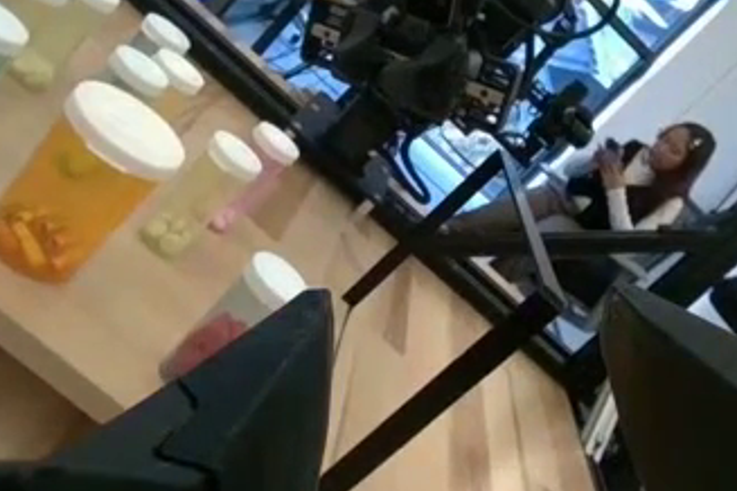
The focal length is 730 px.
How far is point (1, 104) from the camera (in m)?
0.337
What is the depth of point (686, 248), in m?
0.770
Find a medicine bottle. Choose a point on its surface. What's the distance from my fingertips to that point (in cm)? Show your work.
Where the fingertips would meet: pixel (469, 321), depth ≈ 11.0 cm
Medicine bottle: pixel (111, 152), depth ≈ 25.0 cm
Forward = object depth − fingertip depth = 25.0 − 11.0 = 14.0 cm
Right of the fingertips ≈ -11.0 cm
Down from the fingertips ≈ -3.3 cm
Distance = √(forward² + right² + down²) = √(14.0² + (-11.0)² + (-3.3)²) = 18.1 cm
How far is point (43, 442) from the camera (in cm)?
27.4
